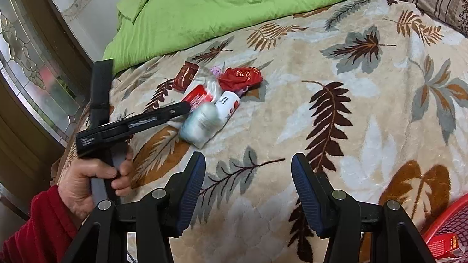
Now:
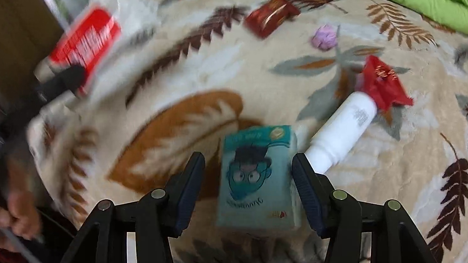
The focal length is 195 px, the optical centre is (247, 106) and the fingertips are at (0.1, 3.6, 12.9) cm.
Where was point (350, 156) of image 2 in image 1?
[232, 122]
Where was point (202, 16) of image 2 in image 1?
[151, 93]
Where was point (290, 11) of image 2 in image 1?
[194, 69]
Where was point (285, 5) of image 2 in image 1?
[189, 67]
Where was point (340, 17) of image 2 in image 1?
[227, 56]
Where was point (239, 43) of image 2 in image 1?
[173, 100]
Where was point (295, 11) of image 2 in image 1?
[197, 68]
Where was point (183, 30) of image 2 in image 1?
[142, 106]
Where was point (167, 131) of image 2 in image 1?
[147, 154]
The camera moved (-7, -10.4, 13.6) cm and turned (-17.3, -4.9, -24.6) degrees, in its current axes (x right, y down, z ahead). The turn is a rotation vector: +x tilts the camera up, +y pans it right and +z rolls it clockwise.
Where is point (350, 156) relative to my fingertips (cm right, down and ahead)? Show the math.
In image 1: (232, 122)
Lens distortion: large, but it has little effect on this depth
With the camera's turn undone = (232, 122) rotated by (17.3, 4.9, 24.6) degrees = (255, 60)
Disparity in y = 60 - 156 = -96 px
Pixels from centre = 60 - 106 = -46 px
Depth = (focal length * move down - pixels from centre * move ahead) / disparity = (195 * (-10.4) - (-46) * 13.6) / (-96) = (-2028 - (-625.6)) / (-96) = -1402.4 / (-96) = 14.6 cm
Right of the camera ~ 8.8 cm
Down from the camera ~ 4.3 cm
From the fingertips = (right, down, depth) - fingertips = (8.8, 4.3, 14.6) - (0.1, 3.6, 12.9) = (8.7, 0.7, 1.7) cm
Is that point where the fingertips would close? no
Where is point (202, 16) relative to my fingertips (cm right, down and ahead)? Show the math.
In image 1: (151, 93)
Lens distortion: too large to triangulate
Depth by eye ~ 27.6 cm
Right of the camera ~ -7.1 cm
Down from the camera ~ -14.1 cm
From the fingertips = (right, down, depth) - fingertips = (-7.1, -14.1, 27.6) - (0.1, 3.6, 12.9) = (-7.2, -17.7, 14.7) cm
Is that point where the fingertips would close? no
